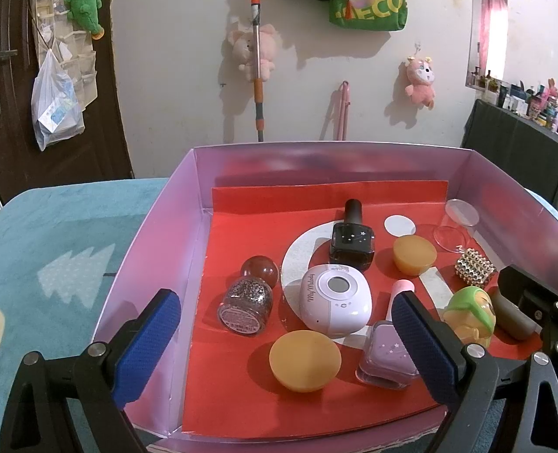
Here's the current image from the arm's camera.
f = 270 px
- When you look at this photo, can you tell me which of the two, the spot at pixel column 211, row 410 or the spot at pixel column 110, row 333, is positioned farther away from the camera that took it?
= spot at pixel column 211, row 410
- Now find how far the spot at pixel column 378, row 9 is from the spot at pixel column 106, row 51. [m] Digits only.
= 1.142
- Please report the distance between the lens and the spot at pixel column 149, row 105. [m] Digits only.
= 1.062
